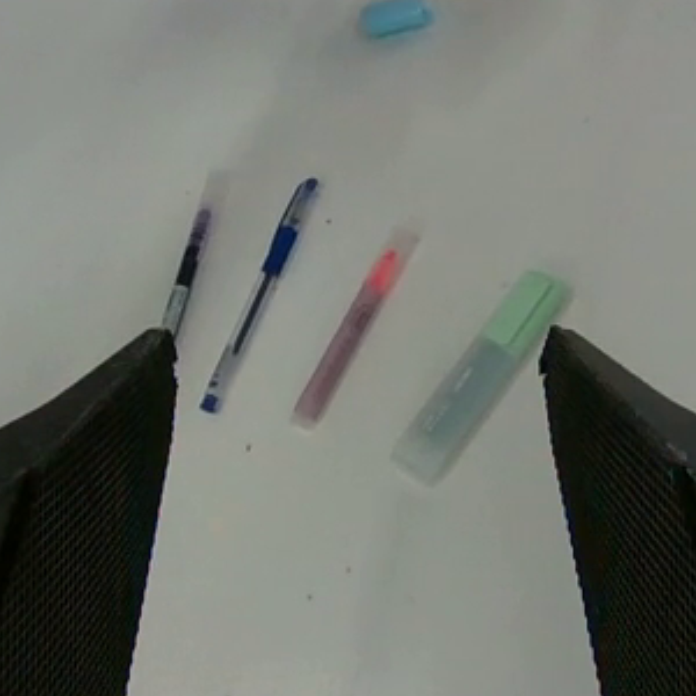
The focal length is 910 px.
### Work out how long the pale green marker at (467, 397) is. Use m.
roughly 0.121 metres

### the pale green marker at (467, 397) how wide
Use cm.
roughly 2.7 centimetres

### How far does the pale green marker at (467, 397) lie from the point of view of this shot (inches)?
roughly 17.1 inches

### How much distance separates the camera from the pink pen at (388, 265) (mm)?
roughly 487 millimetres

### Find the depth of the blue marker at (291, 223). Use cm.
roughly 52.0 centimetres

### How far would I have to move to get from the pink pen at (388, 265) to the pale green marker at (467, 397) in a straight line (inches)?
roughly 3.5 inches

